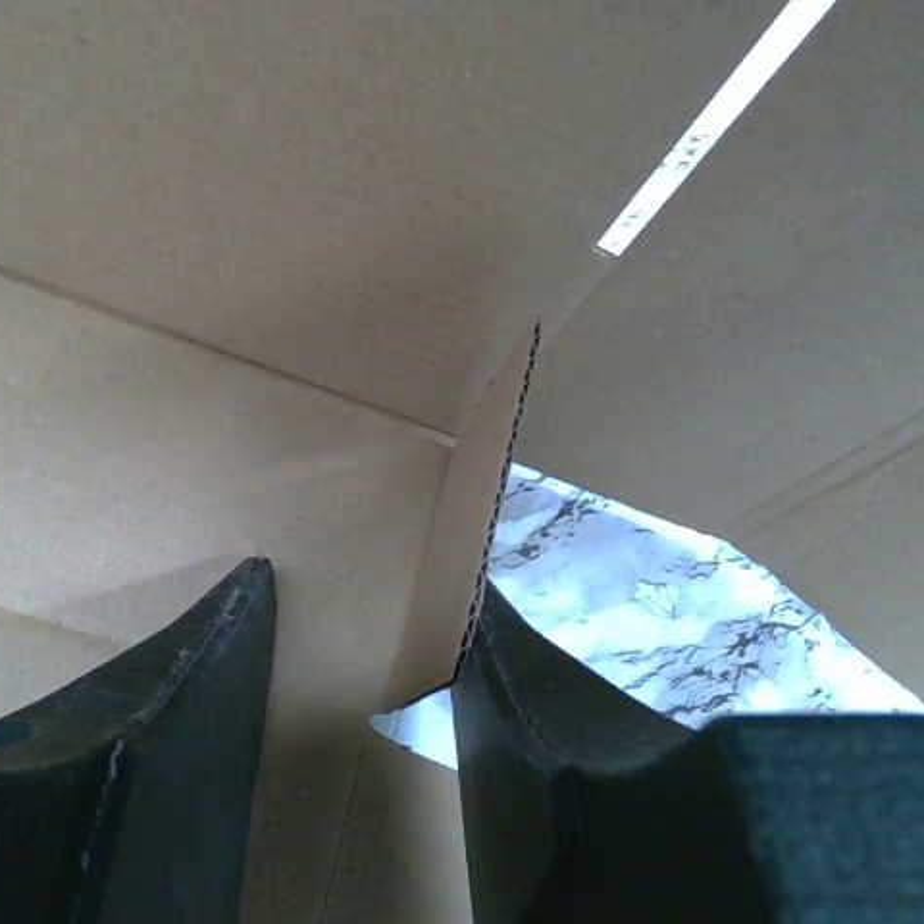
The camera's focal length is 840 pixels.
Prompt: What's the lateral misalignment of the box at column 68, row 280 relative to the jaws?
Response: Roughly 5.3 cm left for the box at column 68, row 280.

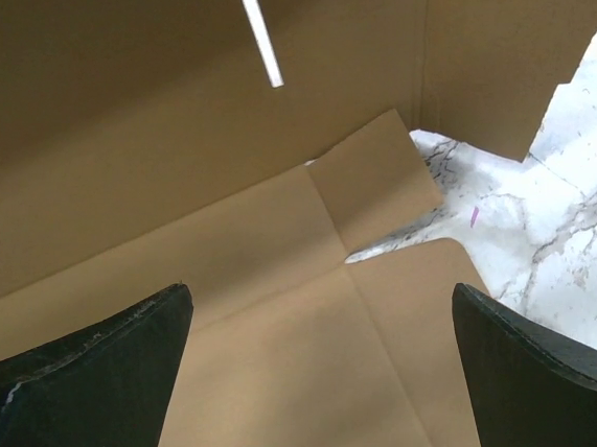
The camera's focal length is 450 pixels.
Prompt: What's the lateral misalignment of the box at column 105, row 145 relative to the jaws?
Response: Roughly 8.7 cm left for the box at column 105, row 145.

